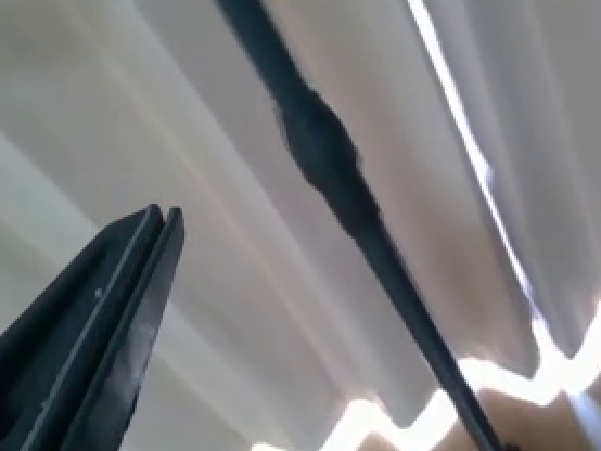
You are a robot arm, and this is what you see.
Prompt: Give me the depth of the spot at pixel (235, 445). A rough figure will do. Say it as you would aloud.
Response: one hundred five centimetres

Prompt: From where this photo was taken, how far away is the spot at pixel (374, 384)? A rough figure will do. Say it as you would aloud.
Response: ninety-seven centimetres

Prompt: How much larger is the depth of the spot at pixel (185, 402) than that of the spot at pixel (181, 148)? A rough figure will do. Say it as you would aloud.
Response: twenty-eight centimetres

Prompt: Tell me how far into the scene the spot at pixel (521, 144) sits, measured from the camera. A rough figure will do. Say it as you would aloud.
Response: seventy-one centimetres

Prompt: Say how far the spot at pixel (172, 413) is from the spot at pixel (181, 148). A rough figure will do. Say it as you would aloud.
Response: forty-five centimetres

